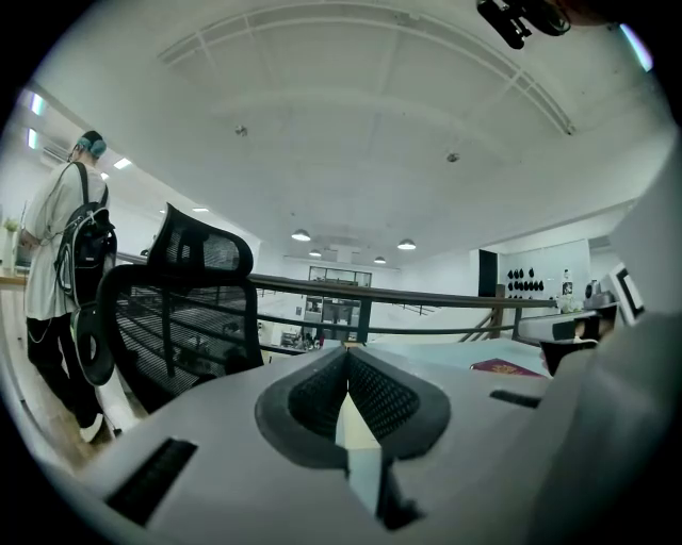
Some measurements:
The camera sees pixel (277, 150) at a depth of 239 cm.
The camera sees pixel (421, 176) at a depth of 256 cm.
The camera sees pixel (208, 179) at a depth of 192 cm.
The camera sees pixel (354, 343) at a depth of 69 cm.
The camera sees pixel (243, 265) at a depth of 48 cm.
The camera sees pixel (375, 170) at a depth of 286 cm.
